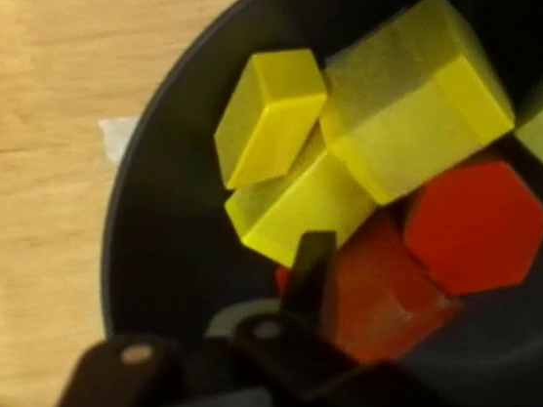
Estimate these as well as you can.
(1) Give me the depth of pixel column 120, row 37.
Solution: 22.1 centimeters.
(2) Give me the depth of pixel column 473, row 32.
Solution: 17.7 centimeters.
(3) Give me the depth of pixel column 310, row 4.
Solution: 16.0 centimeters.
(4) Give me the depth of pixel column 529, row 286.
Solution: 21.5 centimeters.
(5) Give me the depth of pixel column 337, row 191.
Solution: 17.5 centimeters.
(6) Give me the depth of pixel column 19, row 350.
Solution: 25.6 centimeters.
